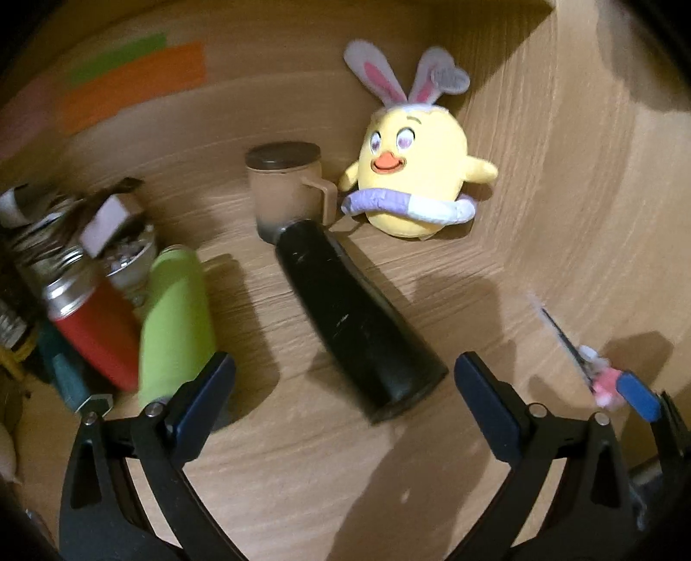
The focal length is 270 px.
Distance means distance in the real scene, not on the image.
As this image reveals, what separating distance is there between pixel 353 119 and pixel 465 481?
434 millimetres

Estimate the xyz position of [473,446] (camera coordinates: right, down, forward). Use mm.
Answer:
(97, 126, 154)

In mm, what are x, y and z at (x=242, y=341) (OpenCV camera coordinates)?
(-93, 56, 223)

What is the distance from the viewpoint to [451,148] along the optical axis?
0.257 meters

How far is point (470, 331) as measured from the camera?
238 mm

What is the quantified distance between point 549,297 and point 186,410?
1.151ft

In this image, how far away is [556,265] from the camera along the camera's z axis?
0.763 ft

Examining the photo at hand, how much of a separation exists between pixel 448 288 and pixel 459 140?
0.176 metres

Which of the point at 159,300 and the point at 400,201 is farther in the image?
the point at 400,201

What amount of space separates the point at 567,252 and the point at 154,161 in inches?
19.73

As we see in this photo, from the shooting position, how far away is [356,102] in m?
0.316

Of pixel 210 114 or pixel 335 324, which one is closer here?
pixel 335 324

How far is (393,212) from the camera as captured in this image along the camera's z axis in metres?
0.272

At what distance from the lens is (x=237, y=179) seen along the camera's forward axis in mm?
322

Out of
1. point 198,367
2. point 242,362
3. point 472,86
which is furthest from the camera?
point 472,86

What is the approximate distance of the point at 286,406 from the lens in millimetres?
182

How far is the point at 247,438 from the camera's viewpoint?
0.159 m

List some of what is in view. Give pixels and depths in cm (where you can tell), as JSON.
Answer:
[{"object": "red flask", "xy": [93, 332]}, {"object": "lidded frosted mug", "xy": [287, 190], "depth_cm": 27.1}, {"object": "yellow chick plush", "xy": [415, 181], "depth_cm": 26.8}, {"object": "black cylindrical cup", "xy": [354, 315], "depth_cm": 17.6}, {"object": "wooden desk", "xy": [328, 466], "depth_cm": 14.9}, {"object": "green bottle", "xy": [177, 328], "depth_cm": 15.6}]
